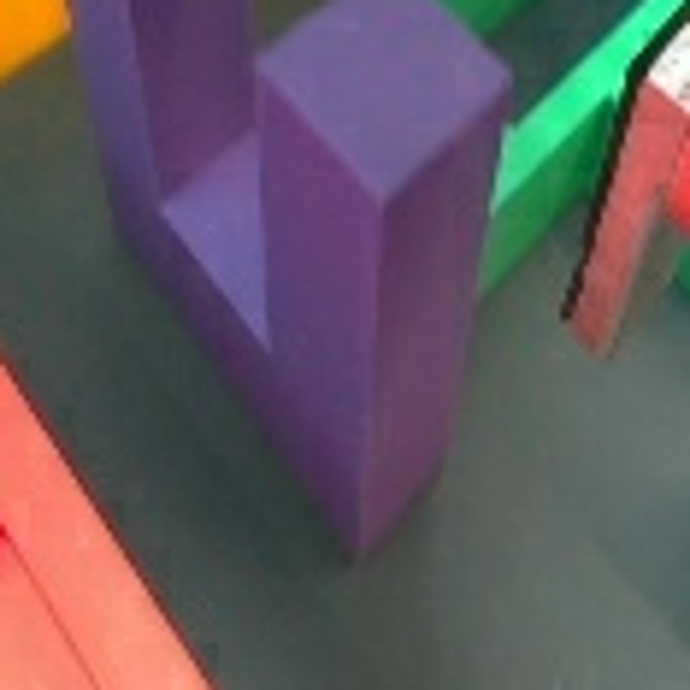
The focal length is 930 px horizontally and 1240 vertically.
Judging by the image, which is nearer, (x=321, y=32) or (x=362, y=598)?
(x=321, y=32)

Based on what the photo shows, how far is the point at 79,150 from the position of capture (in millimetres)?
267

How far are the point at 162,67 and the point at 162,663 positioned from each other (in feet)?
0.301

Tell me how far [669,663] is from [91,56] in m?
0.166

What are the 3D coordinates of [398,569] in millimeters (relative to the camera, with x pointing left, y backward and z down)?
(-12, -218, 39)

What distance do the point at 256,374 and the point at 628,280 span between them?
108 mm

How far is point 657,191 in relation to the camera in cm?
11.2

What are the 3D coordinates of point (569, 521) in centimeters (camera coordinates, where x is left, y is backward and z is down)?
(-5.4, -22.4, 3.2)

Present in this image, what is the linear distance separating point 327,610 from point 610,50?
0.135 metres

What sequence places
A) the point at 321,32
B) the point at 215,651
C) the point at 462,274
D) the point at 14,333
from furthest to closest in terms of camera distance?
the point at 14,333
the point at 215,651
the point at 462,274
the point at 321,32

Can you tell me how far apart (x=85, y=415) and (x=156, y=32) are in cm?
8.1

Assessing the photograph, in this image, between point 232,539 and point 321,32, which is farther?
point 232,539

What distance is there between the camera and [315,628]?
0.211 m

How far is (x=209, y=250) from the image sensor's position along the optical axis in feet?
0.690

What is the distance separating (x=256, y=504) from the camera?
0.224 meters

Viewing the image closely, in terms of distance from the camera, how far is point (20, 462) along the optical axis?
0.166m

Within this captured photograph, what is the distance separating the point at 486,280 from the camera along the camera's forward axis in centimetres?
24.5

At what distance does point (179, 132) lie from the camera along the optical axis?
20.6cm

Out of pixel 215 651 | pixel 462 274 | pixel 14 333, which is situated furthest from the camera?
pixel 14 333

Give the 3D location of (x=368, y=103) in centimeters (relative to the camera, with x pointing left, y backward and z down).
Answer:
(-0.4, -14.3, -2.8)

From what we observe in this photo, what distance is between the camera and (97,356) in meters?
0.239

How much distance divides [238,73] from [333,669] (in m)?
0.103

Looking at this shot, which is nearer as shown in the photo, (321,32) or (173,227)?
(321,32)
